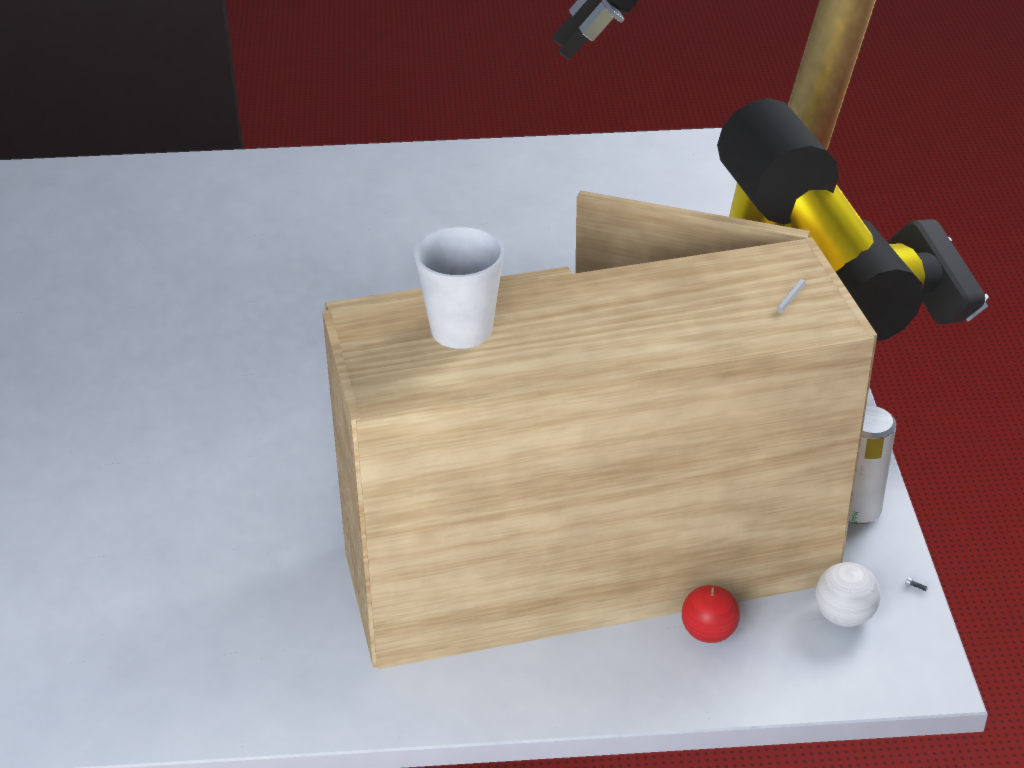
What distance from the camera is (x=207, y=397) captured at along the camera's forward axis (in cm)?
214.4

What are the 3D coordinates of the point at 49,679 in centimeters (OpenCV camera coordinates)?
(-47.1, 30.1, 179.5)

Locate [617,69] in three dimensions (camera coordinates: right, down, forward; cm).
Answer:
(27.8, -82.9, 464.2)

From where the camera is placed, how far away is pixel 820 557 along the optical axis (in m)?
1.86

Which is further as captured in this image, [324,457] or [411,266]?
[411,266]

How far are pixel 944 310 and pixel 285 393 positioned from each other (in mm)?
788

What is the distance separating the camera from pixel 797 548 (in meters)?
1.84

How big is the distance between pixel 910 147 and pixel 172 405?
266.7 centimetres

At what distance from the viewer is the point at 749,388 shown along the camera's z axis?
1682 mm

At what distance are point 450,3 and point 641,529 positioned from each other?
11.199 feet

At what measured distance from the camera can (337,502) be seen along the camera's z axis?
199.6cm

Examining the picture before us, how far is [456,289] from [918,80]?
3.24 m

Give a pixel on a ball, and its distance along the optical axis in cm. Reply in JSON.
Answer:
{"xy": [847, 594], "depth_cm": 179.8}

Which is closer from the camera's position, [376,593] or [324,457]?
[376,593]

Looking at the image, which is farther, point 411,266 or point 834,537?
point 411,266

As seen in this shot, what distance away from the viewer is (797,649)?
181.7 centimetres

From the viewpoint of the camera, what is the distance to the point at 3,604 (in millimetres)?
1877

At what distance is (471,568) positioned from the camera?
5.719 ft
